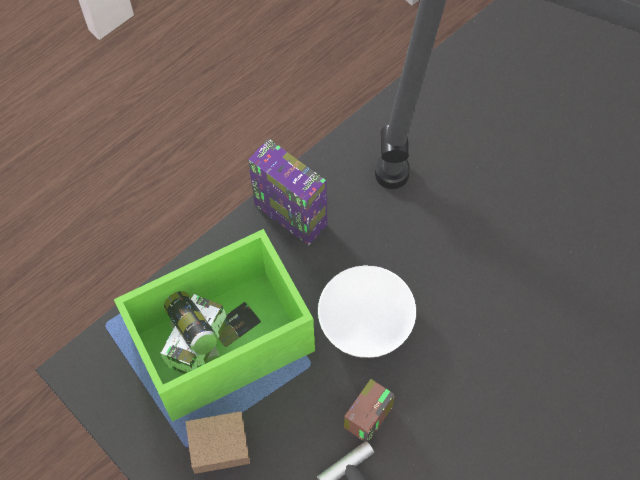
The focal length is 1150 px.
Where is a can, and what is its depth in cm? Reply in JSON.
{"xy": [190, 323], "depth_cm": 206.4}
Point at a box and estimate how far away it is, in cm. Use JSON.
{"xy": [217, 442], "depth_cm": 208.1}
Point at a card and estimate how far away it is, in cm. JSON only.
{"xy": [238, 324], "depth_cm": 222.3}
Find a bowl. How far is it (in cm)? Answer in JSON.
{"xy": [367, 311], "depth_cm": 223.2}
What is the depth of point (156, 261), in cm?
318.5
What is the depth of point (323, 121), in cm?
336.7
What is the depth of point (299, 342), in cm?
211.9
